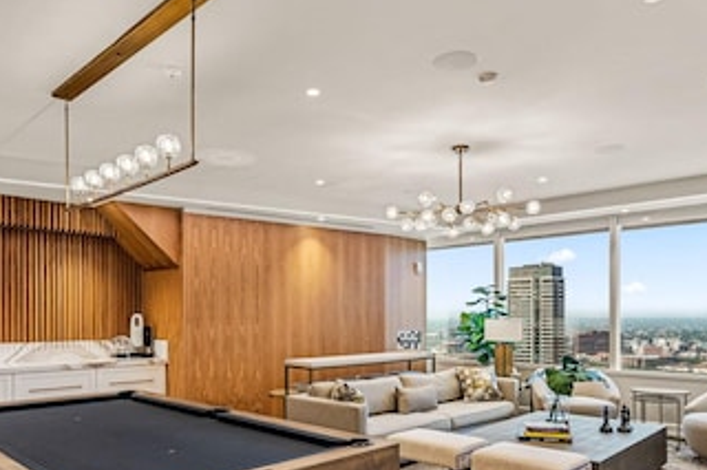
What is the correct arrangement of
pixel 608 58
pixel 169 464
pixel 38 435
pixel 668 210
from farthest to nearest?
pixel 668 210, pixel 608 58, pixel 38 435, pixel 169 464

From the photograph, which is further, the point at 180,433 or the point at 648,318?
the point at 648,318

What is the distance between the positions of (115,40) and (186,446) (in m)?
2.04

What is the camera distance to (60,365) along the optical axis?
563 cm

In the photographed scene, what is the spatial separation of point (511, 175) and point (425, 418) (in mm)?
2582

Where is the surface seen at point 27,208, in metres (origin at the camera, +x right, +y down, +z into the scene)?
(-3.35, -0.24, 5.97)

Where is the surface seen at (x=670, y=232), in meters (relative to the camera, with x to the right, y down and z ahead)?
(3.77, 0.05, 7.53)

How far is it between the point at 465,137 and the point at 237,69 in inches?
82.7

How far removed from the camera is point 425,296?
9635 millimetres

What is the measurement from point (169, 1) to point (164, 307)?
4.47 m

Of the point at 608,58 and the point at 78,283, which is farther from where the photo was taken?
the point at 78,283

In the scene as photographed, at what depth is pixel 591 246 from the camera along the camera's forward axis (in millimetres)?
8134

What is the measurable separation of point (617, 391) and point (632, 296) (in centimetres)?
137

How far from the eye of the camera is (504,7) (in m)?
2.94

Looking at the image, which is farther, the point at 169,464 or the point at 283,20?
the point at 283,20

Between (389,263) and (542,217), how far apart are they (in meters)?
2.24

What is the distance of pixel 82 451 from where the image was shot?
251cm

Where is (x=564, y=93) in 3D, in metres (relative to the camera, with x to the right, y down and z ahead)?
(1.31, -0.85, 4.05)

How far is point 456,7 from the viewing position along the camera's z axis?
293 centimetres

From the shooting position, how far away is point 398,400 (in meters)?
5.91

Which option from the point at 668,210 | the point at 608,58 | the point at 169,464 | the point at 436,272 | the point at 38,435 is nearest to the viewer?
the point at 169,464

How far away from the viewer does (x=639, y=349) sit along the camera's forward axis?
7.54 metres

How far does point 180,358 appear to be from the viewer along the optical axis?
620 cm
